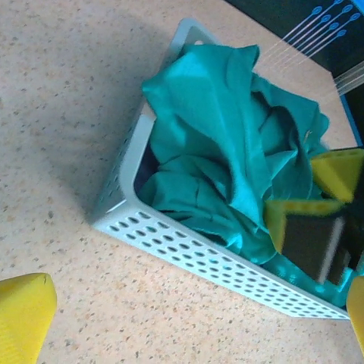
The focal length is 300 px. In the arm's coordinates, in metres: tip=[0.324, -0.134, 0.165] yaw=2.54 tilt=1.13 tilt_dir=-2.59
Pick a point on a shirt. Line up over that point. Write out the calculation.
Shirt: at (219, 151)
Where the gripper would land: (53, 315)
Offset right in the picture ≈ 0.053 m
Offset up in the picture ≈ 0.098 m
Picture right, in the arm's axes = (cos(yaw), sin(yaw)) = (cos(2.54), sin(2.54)) = (-0.824, 0.566)
Picture up, in the arm's axes = (-sin(yaw), cos(yaw)) = (-0.566, -0.824)
Move = offset right * picture right + offset up * picture up = 0.053 * (-0.824, 0.566) + 0.098 * (-0.566, -0.824) = (-0.099, -0.051) m
New position = tip + move = (0.324, -0.134) + (-0.099, -0.051) = (0.225, -0.185) m
Length of the move = sqrt((-0.099)^2 + (-0.051)^2) = 0.111 m
Already lined up (within 0.02 m)? 0.111 >= 0.02, so no
